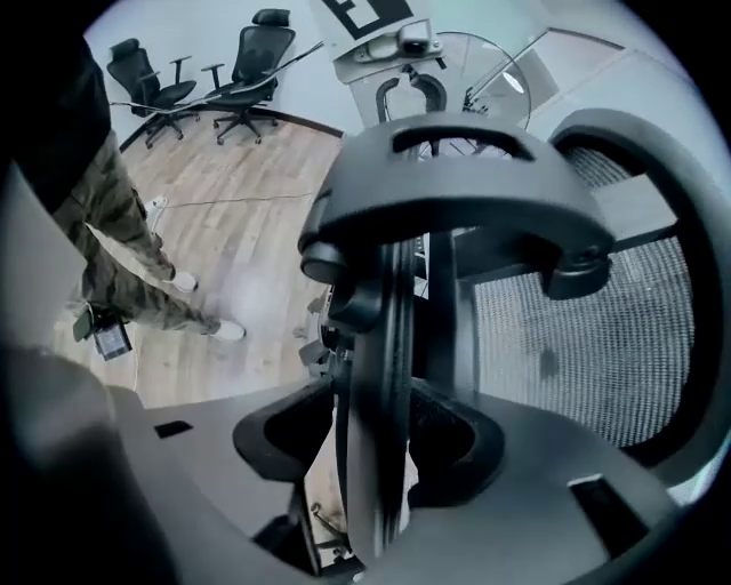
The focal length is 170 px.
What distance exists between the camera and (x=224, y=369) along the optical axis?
0.717 metres

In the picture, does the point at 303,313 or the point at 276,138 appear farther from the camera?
the point at 276,138

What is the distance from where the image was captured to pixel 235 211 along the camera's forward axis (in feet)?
3.041

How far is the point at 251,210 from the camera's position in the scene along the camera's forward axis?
0.977 meters

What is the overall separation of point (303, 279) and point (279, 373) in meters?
0.566

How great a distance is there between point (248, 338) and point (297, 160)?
1.446 metres

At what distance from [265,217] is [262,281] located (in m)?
0.449

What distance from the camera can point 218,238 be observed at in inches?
33.44

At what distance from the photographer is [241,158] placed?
1017 mm

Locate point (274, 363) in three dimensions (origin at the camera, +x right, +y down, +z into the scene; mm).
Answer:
(-506, 405, 852)

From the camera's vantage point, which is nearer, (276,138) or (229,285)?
(229,285)

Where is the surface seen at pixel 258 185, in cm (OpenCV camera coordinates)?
(-78.7, -77.4, 103.4)

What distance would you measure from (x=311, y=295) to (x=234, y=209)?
2.596ft

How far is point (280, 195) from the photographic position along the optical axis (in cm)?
108.9

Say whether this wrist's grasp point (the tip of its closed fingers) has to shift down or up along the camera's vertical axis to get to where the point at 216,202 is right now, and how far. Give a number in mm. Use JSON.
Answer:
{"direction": "up", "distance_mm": 651}

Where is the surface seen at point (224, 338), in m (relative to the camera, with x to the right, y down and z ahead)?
(-0.750, 0.254, 0.749)

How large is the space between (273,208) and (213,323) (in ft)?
2.716

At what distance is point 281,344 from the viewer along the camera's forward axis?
896 millimetres

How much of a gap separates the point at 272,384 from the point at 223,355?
309 mm

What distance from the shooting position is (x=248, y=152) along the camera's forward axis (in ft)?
3.450

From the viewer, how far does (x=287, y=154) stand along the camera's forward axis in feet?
3.935

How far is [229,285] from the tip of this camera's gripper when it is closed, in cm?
106.2

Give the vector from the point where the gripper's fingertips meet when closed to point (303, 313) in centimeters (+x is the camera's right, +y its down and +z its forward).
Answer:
(-36.5, 8.2, 88.1)
